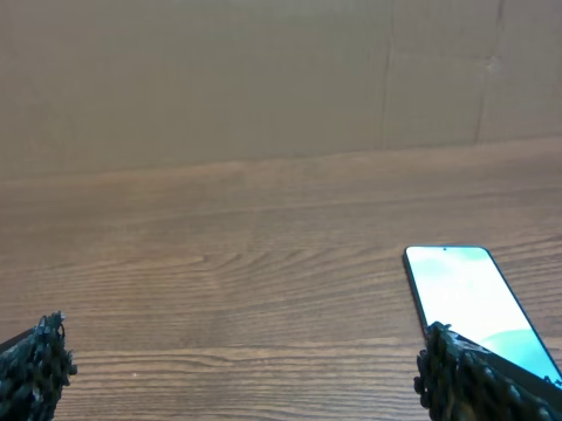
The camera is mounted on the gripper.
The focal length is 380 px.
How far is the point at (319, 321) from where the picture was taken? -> ~31.6 cm
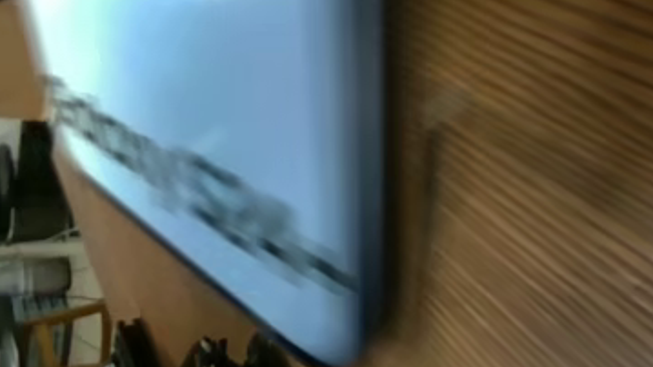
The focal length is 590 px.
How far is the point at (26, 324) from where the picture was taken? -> ~184.0 cm
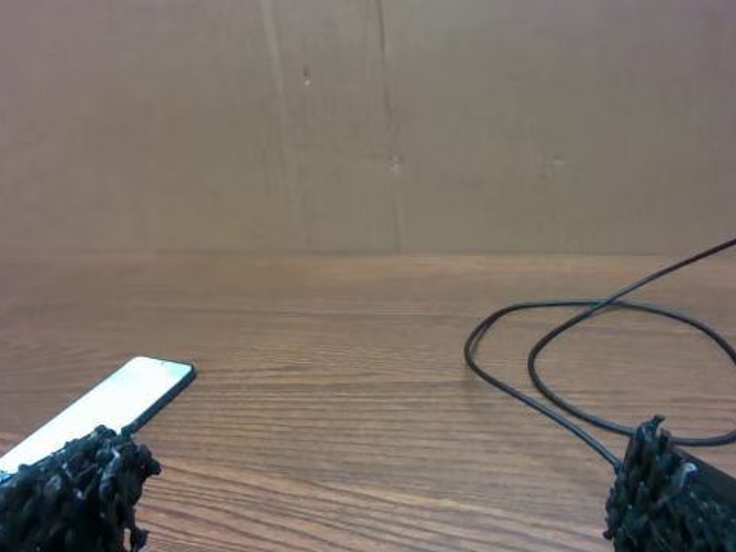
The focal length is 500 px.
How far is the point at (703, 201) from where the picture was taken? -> ~52.9 cm
